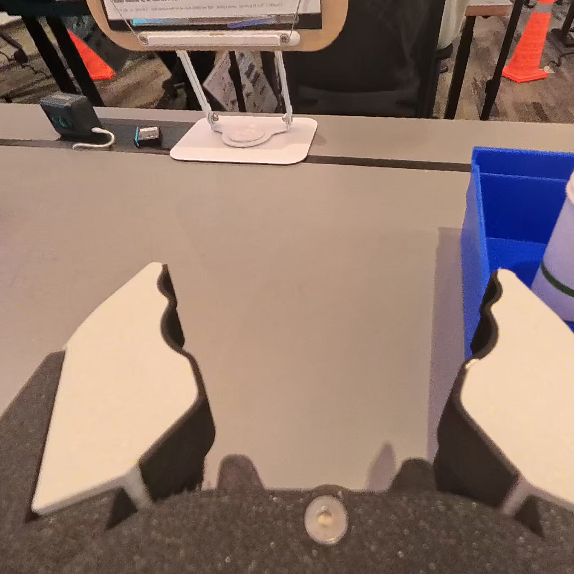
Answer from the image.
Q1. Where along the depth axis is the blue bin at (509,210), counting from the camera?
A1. Approximately 34.1 cm.

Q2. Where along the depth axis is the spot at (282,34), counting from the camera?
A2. Approximately 42.8 cm.

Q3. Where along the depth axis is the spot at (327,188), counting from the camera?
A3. Approximately 47.7 cm.

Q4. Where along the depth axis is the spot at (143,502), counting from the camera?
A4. Approximately 6.5 cm.

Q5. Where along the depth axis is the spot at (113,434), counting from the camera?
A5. Approximately 6.8 cm.

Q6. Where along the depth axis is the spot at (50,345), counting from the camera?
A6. Approximately 35.0 cm.

